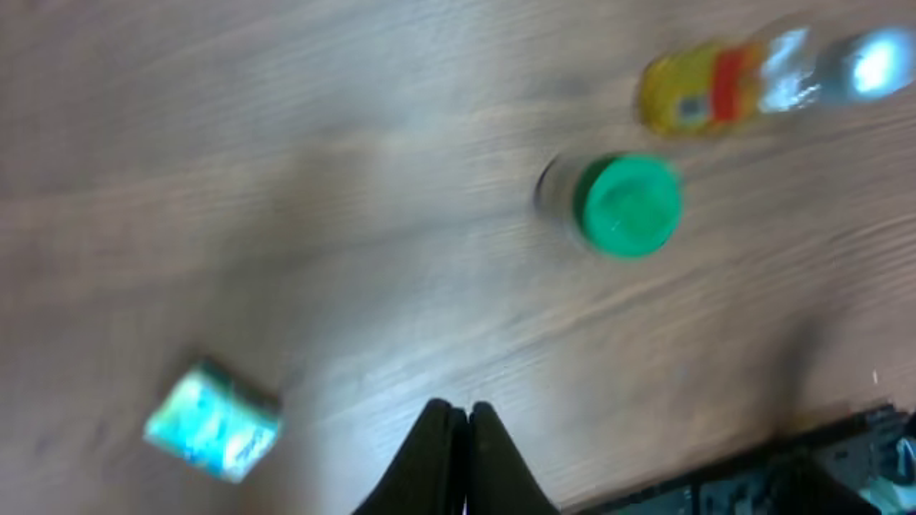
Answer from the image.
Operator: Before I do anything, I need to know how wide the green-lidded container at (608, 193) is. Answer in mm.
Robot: Around 62 millimetres.
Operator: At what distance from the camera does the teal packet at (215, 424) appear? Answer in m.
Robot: Around 0.323 metres.
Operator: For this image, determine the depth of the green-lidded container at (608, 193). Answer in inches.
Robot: Around 11.2 inches.
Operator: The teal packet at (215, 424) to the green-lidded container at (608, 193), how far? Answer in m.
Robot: Around 0.308 metres.
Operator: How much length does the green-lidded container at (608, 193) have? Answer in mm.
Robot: Around 103 millimetres.
